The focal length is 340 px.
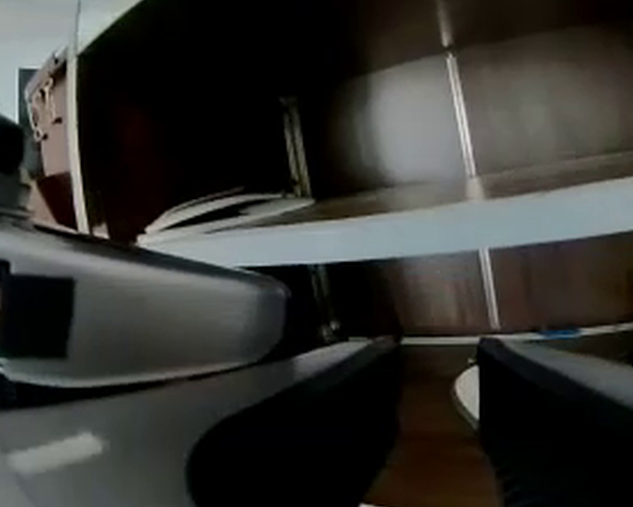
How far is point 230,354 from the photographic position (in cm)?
10.6

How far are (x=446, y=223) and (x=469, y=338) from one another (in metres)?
0.508

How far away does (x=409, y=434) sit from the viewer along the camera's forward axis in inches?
17.15

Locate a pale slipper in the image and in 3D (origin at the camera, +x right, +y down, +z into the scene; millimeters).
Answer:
(223, 209), at (-112, -50, 432)

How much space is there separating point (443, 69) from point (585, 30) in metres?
0.262

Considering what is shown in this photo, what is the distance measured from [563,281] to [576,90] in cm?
33.7

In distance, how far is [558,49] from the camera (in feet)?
1.305

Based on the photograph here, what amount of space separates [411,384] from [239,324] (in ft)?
1.676

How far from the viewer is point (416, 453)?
399 mm

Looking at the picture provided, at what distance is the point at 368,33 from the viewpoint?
0.417 meters

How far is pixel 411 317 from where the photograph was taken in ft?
2.258

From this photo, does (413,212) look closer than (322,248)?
Yes

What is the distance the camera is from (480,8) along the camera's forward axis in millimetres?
335

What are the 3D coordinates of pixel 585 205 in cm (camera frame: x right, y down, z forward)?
(14.2, -2.1, 14.7)

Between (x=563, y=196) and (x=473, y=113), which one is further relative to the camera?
(x=473, y=113)

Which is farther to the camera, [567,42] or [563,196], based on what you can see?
[567,42]

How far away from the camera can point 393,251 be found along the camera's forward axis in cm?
22.0

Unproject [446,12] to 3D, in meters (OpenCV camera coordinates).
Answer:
(0.150, -0.309, 0.352)
